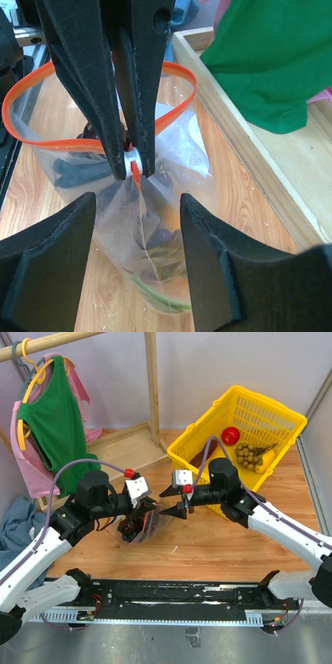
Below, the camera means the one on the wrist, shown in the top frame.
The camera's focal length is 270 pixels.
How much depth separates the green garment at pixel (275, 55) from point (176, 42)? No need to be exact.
The additional distance from the camera to point (176, 42), beyond the green garment at pixel (275, 55), is 8 cm.
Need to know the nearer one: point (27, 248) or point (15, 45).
Of point (27, 248) and point (15, 45), the camera is closer to point (27, 248).
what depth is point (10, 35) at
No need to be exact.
In camera coordinates, point (10, 35) has a depth of 33 cm.
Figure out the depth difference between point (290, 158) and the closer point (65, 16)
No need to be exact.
The camera's distance to point (290, 158) is greater than its distance to point (65, 16) by 45 cm.
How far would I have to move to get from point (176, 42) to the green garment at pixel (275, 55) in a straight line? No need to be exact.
distance from point (176, 42) to the green garment at pixel (275, 55) is roughly 20 cm
